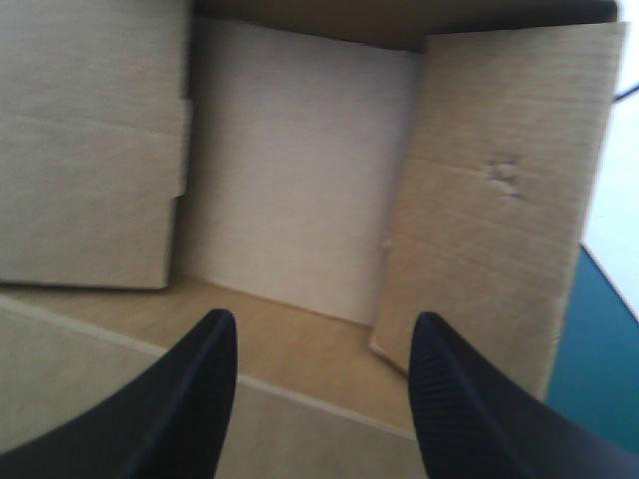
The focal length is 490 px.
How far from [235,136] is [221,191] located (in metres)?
0.040

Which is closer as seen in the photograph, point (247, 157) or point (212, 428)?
point (212, 428)

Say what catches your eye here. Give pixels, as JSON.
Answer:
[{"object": "raised wall", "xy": [499, 200]}]

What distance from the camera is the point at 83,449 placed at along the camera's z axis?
0.064 m

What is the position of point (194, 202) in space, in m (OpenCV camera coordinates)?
(-0.087, -0.010, 0.348)

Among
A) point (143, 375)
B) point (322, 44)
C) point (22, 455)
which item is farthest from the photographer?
point (322, 44)

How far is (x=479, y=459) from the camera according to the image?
7.5 centimetres

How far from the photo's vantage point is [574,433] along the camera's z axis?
7.2 centimetres

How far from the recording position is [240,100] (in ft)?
1.140

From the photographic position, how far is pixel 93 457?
0.203 ft

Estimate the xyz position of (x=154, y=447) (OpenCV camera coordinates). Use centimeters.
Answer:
(-2.2, 3.1, 6.6)

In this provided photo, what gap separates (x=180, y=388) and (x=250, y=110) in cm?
28.4

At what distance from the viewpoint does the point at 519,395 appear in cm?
8.3

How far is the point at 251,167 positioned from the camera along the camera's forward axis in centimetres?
34.4

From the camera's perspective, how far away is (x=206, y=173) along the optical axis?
1.141 feet

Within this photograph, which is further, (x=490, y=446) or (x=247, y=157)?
(x=247, y=157)

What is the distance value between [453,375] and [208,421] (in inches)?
1.88

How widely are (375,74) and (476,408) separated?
28.2 cm
